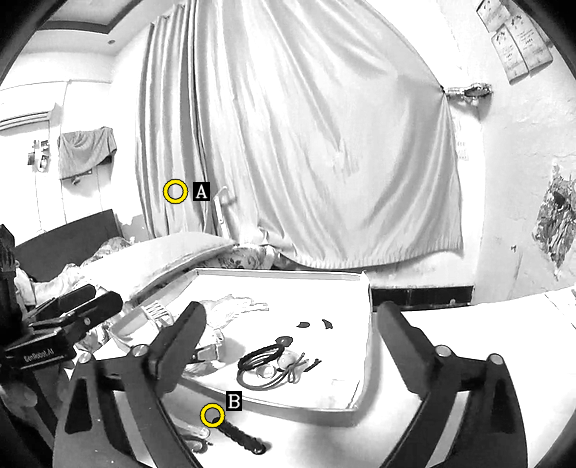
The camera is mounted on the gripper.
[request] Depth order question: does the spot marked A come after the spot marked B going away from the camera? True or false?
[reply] True
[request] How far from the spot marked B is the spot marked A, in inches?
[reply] ~69.4 in
